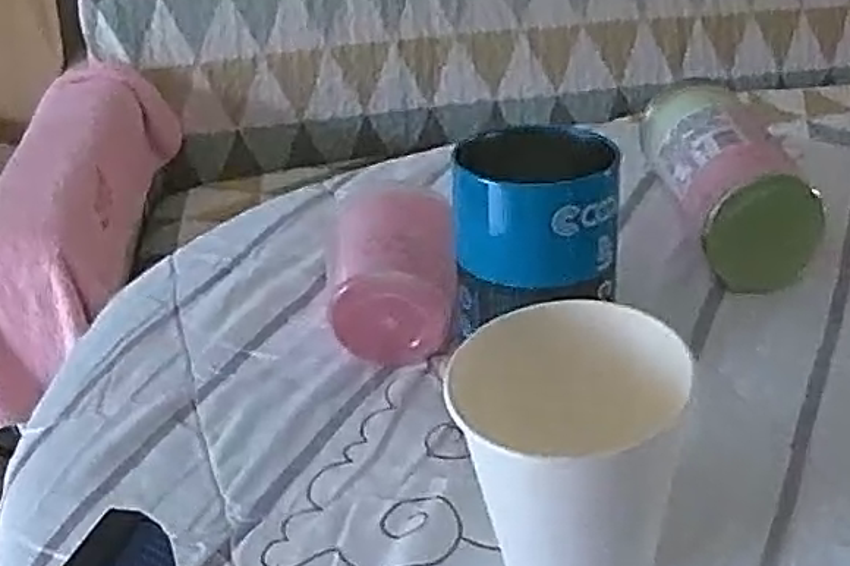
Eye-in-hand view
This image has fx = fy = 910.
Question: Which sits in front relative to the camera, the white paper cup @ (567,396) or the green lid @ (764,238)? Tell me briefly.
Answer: Going with the white paper cup.

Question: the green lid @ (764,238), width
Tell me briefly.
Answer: Best guess: 2.4 in.

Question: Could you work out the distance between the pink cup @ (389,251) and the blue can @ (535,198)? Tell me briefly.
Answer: Around 3.8 in, point to point.

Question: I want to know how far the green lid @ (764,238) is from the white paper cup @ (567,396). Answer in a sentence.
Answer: It comes to 7.6 in.

